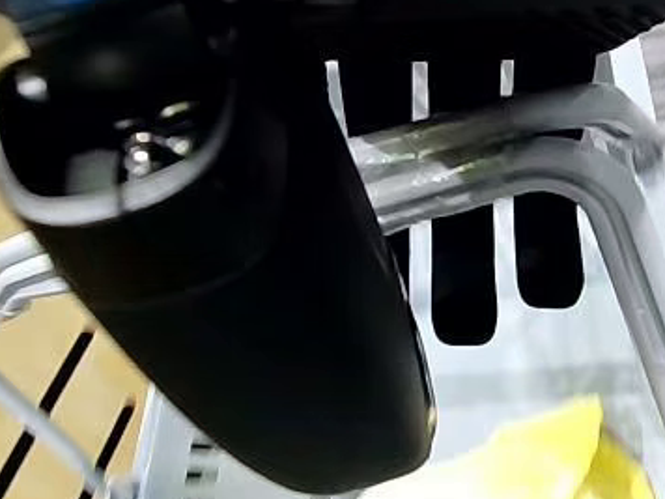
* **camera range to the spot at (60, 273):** 7.0 cm.
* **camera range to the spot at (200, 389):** 8.1 cm.
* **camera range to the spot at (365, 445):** 9.2 cm.
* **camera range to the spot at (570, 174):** 8.3 cm.
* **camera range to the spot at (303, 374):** 7.9 cm.
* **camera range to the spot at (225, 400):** 8.2 cm.
